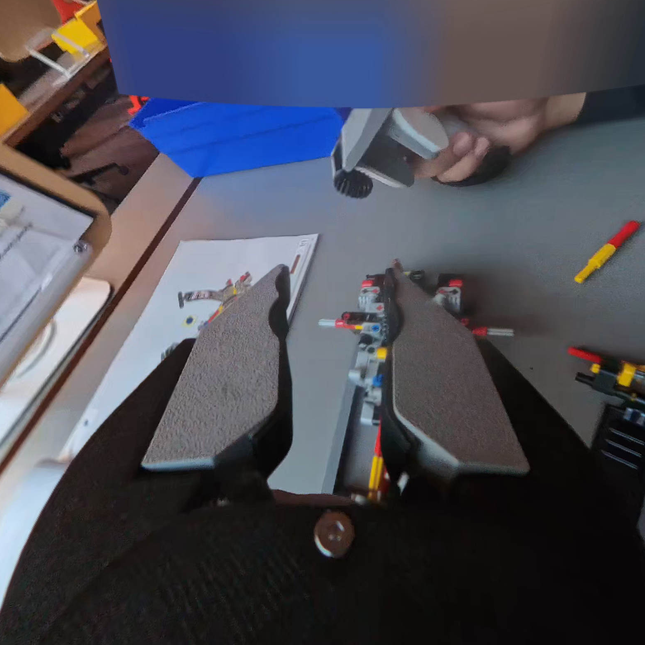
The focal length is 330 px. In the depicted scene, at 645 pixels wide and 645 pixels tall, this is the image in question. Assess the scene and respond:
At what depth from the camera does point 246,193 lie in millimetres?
426

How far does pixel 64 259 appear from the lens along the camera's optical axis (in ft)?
1.157

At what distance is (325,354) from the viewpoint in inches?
10.41

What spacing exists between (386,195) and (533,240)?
142 mm

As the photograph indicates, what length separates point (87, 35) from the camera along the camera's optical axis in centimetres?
158.5

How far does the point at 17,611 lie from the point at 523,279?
0.864 feet

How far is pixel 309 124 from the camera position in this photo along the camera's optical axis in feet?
1.160

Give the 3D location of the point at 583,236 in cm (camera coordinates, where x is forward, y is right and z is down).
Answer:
(22.1, 18.4, -6.2)

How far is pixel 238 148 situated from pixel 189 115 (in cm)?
6.3

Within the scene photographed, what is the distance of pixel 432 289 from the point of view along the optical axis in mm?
226

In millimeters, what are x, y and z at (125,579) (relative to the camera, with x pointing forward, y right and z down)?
(49, -27, 34)

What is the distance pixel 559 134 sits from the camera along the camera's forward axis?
26.9 centimetres

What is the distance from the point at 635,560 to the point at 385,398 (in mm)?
46

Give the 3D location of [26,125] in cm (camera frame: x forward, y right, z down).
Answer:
(125.2, -110.0, -74.5)

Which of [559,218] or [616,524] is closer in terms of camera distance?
[616,524]

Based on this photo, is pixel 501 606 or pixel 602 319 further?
pixel 602 319

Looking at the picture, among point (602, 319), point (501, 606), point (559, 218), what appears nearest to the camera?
point (501, 606)

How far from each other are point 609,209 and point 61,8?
16.813 feet

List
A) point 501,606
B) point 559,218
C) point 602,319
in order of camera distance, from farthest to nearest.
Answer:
point 559,218 > point 602,319 > point 501,606

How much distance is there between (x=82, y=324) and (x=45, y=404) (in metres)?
0.096

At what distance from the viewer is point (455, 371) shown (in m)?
0.082

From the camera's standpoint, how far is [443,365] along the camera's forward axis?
8.4 cm

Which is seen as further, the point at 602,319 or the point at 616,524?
the point at 602,319
